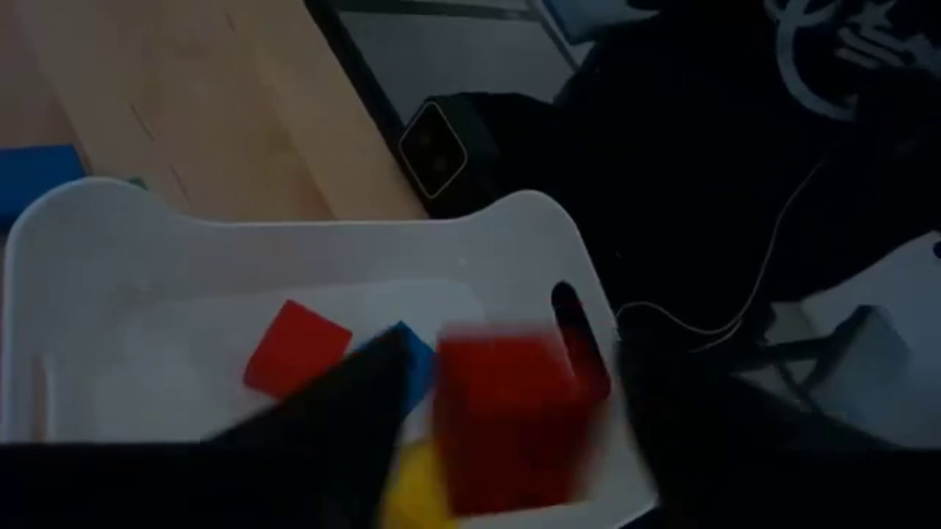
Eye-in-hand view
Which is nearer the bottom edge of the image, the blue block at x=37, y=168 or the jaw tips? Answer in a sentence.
The jaw tips are closer to the bottom edge than the blue block at x=37, y=168.

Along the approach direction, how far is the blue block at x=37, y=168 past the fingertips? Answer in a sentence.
In the gripper's forward direction, the gap from the tips to the blue block at x=37, y=168 measures 89 mm.

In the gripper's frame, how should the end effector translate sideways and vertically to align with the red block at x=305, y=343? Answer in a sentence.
To center the red block at x=305, y=343 on the tool axis, the gripper moves 78 mm left and 38 mm down.

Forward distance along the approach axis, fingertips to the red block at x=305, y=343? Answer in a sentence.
For the fingertips to be even with the red block at x=305, y=343, the arm must advance 72 mm.

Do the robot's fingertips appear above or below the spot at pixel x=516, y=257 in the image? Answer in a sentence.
The robot's fingertips appear below the spot at pixel x=516, y=257 in the image.

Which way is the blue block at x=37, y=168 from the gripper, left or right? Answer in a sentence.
Measured against the claw, the blue block at x=37, y=168 lies left.

